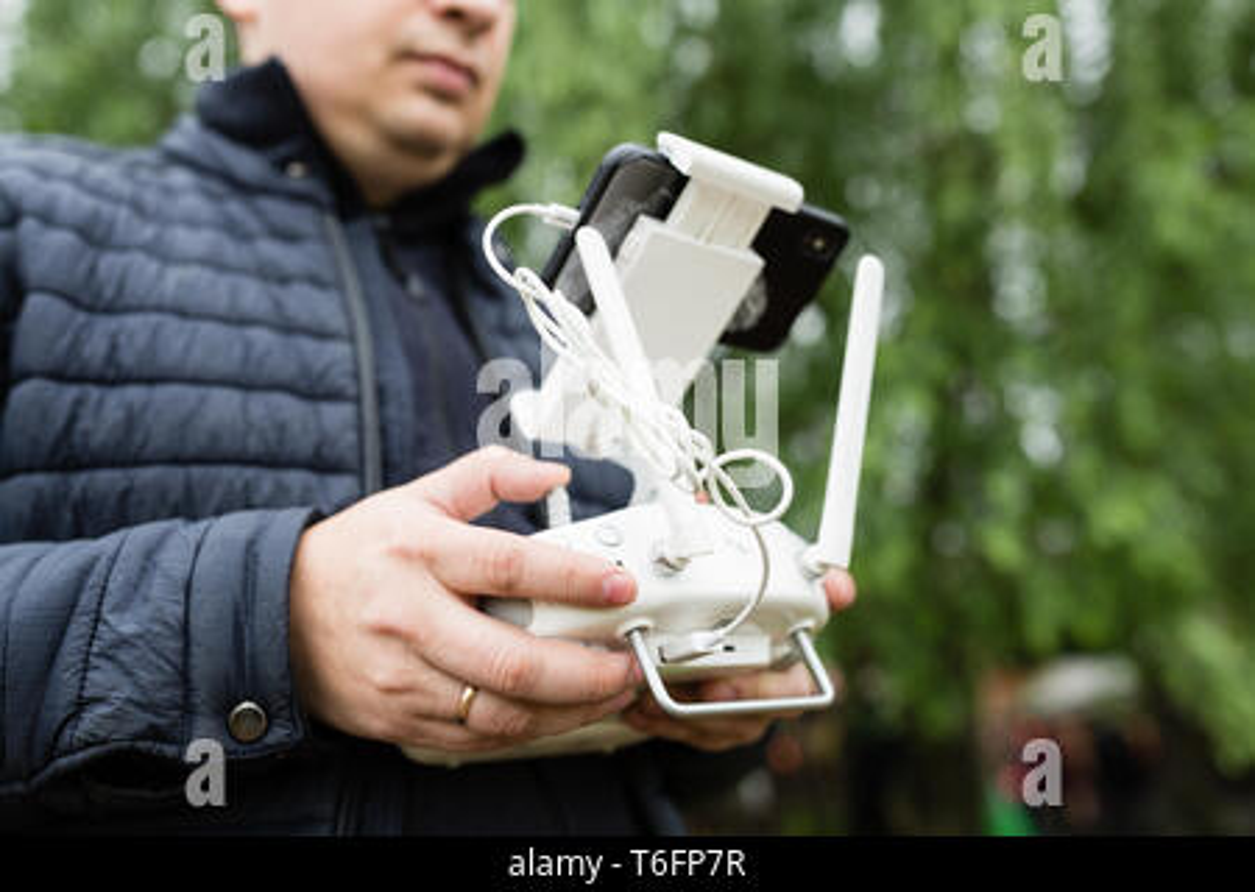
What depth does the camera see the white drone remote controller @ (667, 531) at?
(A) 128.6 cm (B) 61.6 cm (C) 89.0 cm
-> B
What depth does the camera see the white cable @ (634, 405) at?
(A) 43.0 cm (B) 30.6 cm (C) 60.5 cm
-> C
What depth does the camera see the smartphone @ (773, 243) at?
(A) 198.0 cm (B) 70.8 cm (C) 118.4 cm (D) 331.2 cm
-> B
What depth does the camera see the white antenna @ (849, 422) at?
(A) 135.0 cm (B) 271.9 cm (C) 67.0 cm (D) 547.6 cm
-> C
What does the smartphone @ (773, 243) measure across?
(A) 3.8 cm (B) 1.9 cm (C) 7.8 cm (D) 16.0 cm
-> C
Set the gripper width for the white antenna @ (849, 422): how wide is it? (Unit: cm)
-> 1.3 cm.
